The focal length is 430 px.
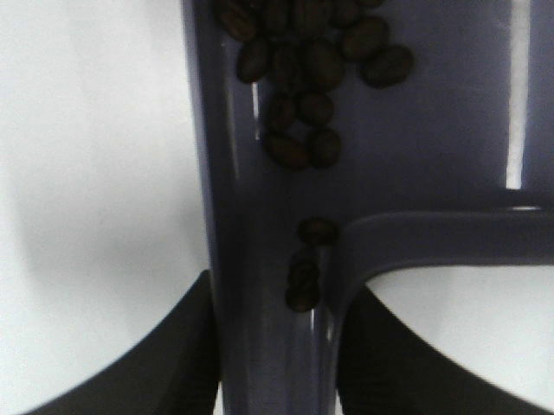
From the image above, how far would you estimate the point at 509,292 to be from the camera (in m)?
0.123

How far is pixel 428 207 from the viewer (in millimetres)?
122

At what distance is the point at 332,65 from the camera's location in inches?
4.10

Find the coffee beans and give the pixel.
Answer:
[303, 60]

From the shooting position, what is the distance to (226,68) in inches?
4.34

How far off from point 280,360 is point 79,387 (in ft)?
0.270

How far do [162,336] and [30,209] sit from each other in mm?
63

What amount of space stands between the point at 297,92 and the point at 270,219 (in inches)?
1.46

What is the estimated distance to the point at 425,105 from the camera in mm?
114

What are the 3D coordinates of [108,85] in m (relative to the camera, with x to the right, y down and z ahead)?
(-0.041, -0.026, 0.106)

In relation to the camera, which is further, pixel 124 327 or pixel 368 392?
pixel 124 327

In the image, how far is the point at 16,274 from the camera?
127 mm

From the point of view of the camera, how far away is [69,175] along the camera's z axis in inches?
4.54

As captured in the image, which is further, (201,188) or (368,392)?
(201,188)

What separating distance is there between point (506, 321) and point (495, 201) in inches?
1.42

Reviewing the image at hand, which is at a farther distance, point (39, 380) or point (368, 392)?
point (39, 380)

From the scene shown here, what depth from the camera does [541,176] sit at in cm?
11.8

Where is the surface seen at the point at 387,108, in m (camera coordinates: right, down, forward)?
(0.030, -0.021, 0.115)
